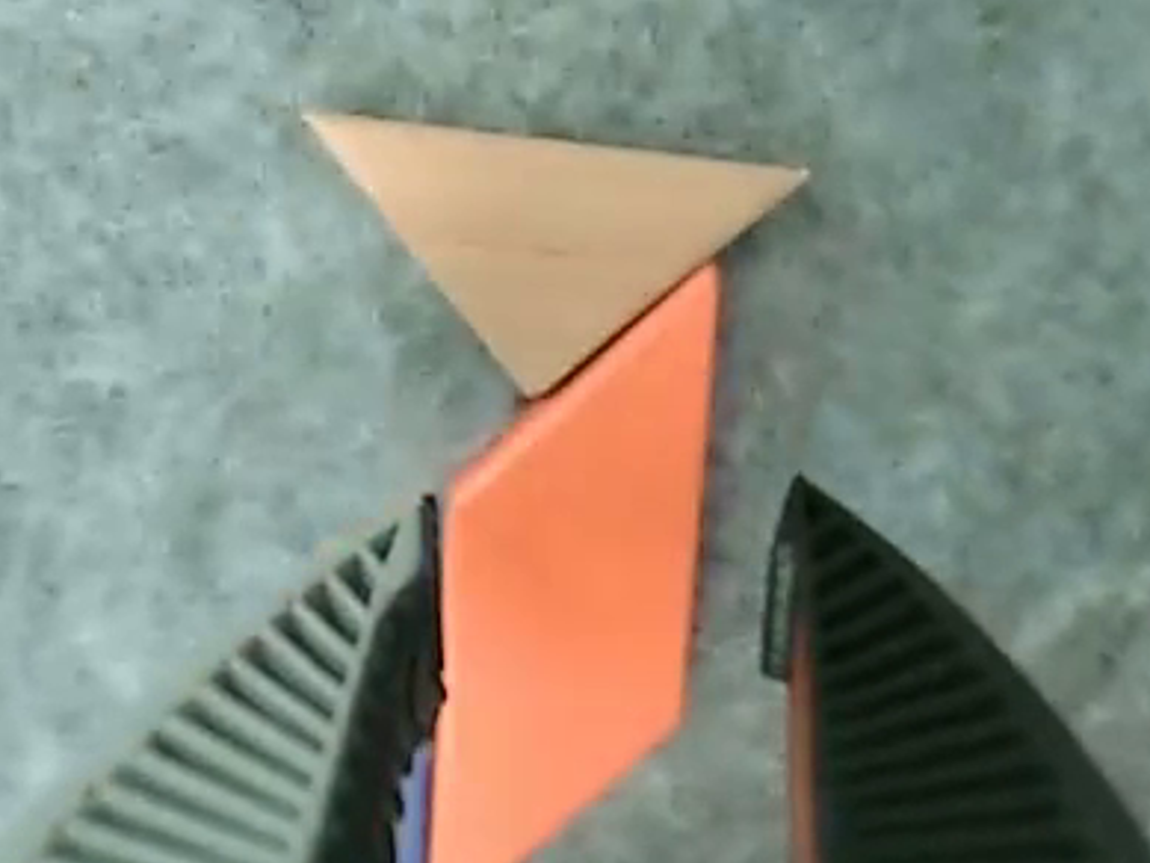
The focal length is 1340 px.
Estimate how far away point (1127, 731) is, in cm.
14.2
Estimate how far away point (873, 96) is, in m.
0.130
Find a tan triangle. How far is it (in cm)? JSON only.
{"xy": [548, 240], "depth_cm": 12.6}
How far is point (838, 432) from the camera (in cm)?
13.6
